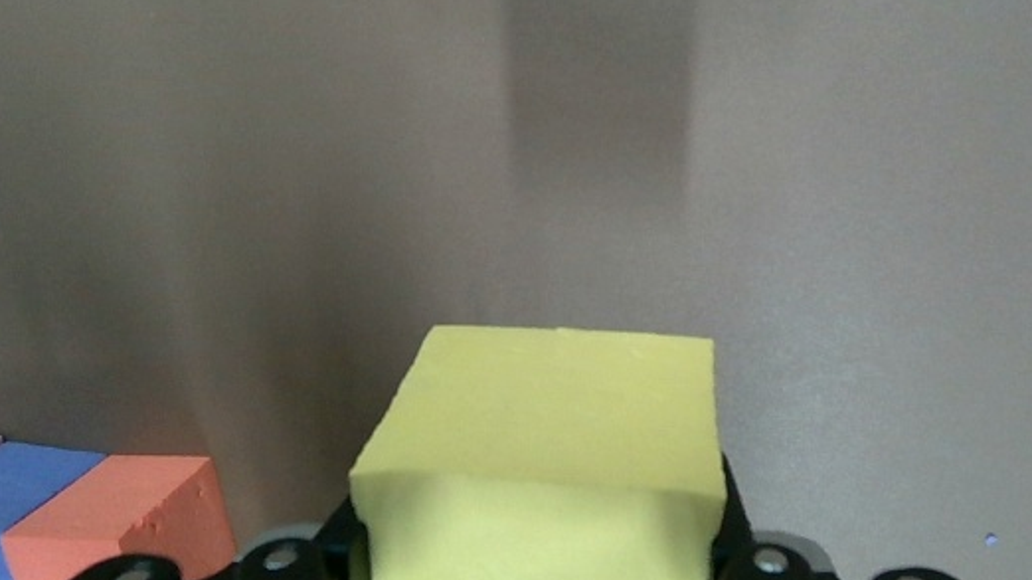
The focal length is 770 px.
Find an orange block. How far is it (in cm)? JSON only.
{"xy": [141, 501], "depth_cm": 33.9}
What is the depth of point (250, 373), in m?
0.352
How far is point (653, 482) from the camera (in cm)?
12.3
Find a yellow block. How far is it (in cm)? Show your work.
Position in the image: (536, 482)
Endpoints: (356, 507), (722, 507)
Apparent size = 722 − 356 = 366 px
Physical size ≈ 6.1 cm
Depth = focal length × physical size ÷ apparent size = 770 × 6.1 ÷ 366 = 12.8 cm
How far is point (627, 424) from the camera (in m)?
0.139
